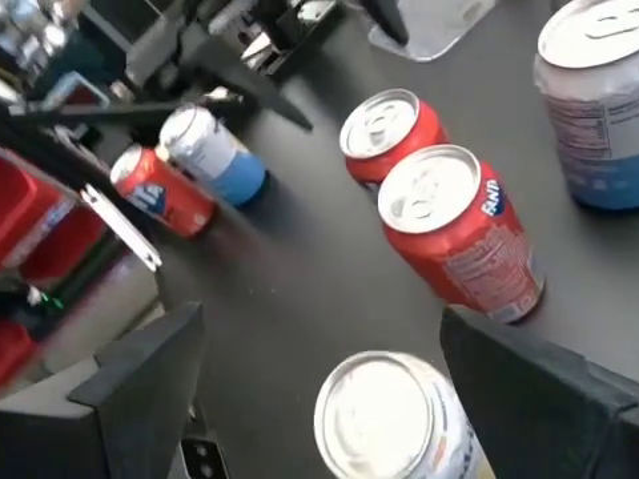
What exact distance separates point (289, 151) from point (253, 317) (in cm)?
22.5

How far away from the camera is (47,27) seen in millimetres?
2113

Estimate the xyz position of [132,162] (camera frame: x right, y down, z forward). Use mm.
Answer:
(-222, -91, 492)

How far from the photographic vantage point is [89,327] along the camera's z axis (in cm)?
61.4

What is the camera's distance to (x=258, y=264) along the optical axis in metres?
0.466

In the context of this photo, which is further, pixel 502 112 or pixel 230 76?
pixel 502 112

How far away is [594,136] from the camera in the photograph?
24.1 centimetres

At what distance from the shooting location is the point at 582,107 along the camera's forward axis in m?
0.228

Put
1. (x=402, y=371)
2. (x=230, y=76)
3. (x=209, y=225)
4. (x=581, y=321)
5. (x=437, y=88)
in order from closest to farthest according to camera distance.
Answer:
(x=402, y=371) < (x=230, y=76) < (x=581, y=321) < (x=437, y=88) < (x=209, y=225)

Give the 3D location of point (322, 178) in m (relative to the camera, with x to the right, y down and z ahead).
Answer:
(0.002, -0.067, 0.480)

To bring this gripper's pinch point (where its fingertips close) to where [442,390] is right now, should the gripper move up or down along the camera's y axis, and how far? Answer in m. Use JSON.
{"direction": "down", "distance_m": 0.045}

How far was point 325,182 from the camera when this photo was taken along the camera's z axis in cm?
47.4

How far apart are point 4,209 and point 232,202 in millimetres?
1346

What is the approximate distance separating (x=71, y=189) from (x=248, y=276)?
1.038 ft

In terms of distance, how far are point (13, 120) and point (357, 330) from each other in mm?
495

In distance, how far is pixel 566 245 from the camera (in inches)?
11.89

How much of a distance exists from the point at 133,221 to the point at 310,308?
38.2 centimetres

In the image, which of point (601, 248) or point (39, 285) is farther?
point (39, 285)

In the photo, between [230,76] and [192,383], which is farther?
[230,76]

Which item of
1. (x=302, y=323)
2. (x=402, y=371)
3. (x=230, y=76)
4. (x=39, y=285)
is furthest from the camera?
(x=39, y=285)

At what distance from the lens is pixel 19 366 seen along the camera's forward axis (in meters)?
1.648

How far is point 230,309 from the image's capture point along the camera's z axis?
45.4 cm

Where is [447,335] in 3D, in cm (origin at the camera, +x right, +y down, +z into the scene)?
(3.0, 2.3, 10.6)

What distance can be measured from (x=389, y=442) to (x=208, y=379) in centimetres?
28.3

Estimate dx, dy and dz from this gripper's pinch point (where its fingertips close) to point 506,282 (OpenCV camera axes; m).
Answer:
(0.104, 0.005, 0.143)

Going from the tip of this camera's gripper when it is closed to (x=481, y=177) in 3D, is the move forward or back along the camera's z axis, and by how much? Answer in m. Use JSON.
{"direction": "forward", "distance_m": 0.110}

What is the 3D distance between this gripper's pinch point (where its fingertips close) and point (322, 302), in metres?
0.283
